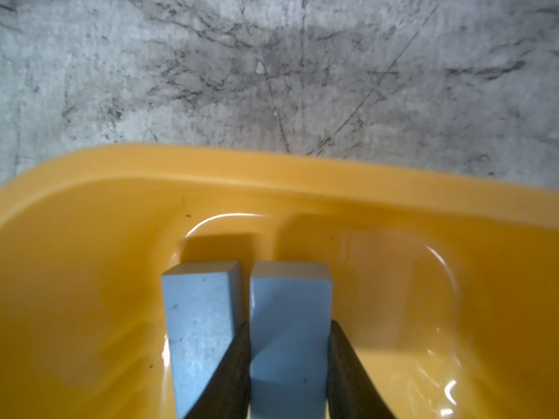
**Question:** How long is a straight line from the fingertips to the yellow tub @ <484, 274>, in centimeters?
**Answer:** The yellow tub @ <484, 274> is 8.0 cm away.

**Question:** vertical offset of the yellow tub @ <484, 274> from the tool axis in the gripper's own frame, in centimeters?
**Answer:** It's 2.3 cm up in the gripper's frame.

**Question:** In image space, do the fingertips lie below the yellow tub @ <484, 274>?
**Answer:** Yes.

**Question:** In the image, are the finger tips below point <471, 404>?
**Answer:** No.

